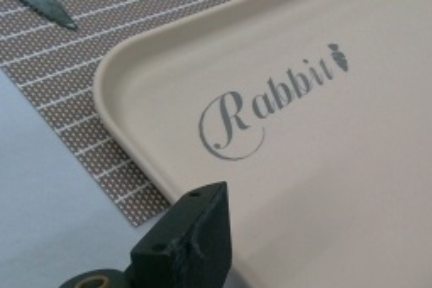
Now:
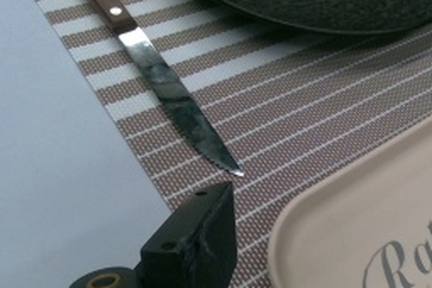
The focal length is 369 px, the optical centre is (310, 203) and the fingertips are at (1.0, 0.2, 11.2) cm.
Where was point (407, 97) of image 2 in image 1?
out of view
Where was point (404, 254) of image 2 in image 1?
[242, 102]
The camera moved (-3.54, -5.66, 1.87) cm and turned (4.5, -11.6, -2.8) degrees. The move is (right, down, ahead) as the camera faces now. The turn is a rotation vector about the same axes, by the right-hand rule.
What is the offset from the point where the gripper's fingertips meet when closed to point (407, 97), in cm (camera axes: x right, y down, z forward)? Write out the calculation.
Same point in image 1: out of view, so can't triangulate
Depth by eye ≈ 21.2 cm
Right of the camera = (x - centre x) * depth / focal length = (407 - 310) * 21.2 / 369 = 5.6 cm
Down from the camera = (y - centre y) * depth / focal length = (97 - 203) * 21.2 / 369 = -6.1 cm
From the fingertips = (right, down, depth) - fingertips = (5.6, -6.1, 21.2) - (1.0, 0.2, 11.2) = (4.6, -6.3, 10.0) cm
If I closed now, would that point be between the fingertips? no
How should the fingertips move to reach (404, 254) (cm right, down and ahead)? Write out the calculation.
Same point in image 1: (242, 102)
Lens distortion: small
Corrected for the turn = (242, 102) rotated by (-4.5, 11.6, 2.8) degrees = (322, 133)
Disparity in y = 133 - 254 = -121 px
Pixels from centre = 133 - 203 = -70 px
Depth = (focal length * move down - pixels from centre * move ahead) / disparity = (369 * (-5.66) - (-70) * 1.87) / (-121) = (-2088.54 - (-130.9)) / (-121) = -1957.64 / (-121) = 16.2 cm
Right of the camera = (x - centre x) * depth / focal length = (404 - 310) * 16.2 / 369 = 4.1 cm
Down from the camera = (y - centre y) * depth / focal length = (254 - 203) * 16.2 / 369 = 2.2 cm
From the fingertips = (right, down, depth) - fingertips = (4.1, 2.2, 16.2) - (1.0, 0.2, 11.2) = (3.1, 2.0, 5.0) cm
If I closed now, would that point be between the fingertips? no
